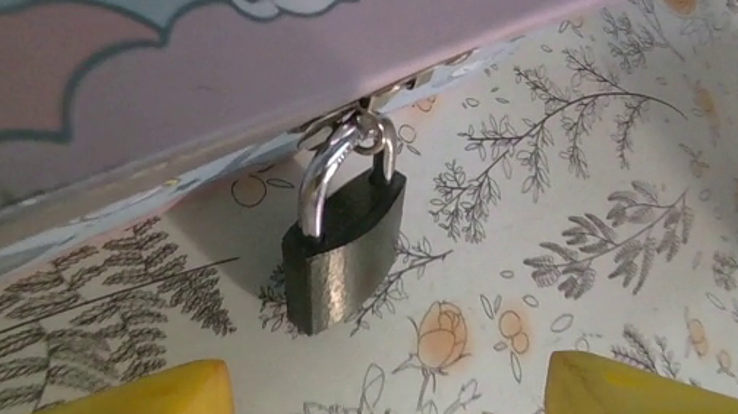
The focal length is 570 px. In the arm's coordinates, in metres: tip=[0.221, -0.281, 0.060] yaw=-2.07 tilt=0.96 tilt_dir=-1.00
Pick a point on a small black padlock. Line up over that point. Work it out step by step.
Small black padlock: at (343, 250)
Going straight down, the gripper lands at: (281, 386)
Gap right in the picture ≈ 0.000 m
Gap up in the picture ≈ 0.025 m
Picture right, in the arm's axes = (cos(yaw), sin(yaw)) = (cos(-2.07), sin(-2.07)) = (-0.479, -0.878)
Picture up, in the arm's axes = (-sin(yaw), cos(yaw)) = (0.878, -0.479)
Move = gap right * picture right + gap up * picture up = 0.000 * (-0.479, -0.878) + 0.025 * (0.878, -0.479) = (0.022, -0.012) m
Goal = tip + move = (0.221, -0.281) + (0.022, -0.012) = (0.243, -0.293) m
Length of the move = sqrt(0.022^2 + (-0.012)^2) = 0.025 m
Lined up before the move (within 0.02 m)? 0.025 >= 0.02, so no
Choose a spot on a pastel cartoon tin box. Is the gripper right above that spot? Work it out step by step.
Pastel cartoon tin box: at (198, 0)
Going straight down, the gripper lands at: (281, 386)
Gap right in the picture ≈ -0.044 m
Gap up in the picture ≈ 0.037 m
Picture right, in the arm's axes = (cos(yaw), sin(yaw)) = (cos(-2.07), sin(-2.07)) = (-0.479, -0.878)
Picture up, in the arm's axes = (-sin(yaw), cos(yaw)) = (0.878, -0.479)
Move = gap right * picture right + gap up * picture up = -0.044 * (-0.479, -0.878) + 0.037 * (0.878, -0.479) = (0.054, 0.021) m
Goal = tip + move = (0.221, -0.281) + (0.054, 0.021) = (0.275, -0.260) m
Length of the move = sqrt(0.054^2 + 0.021^2) = 0.058 m
Lined up (within 0.02 m)? 0.058 >= 0.02, so no
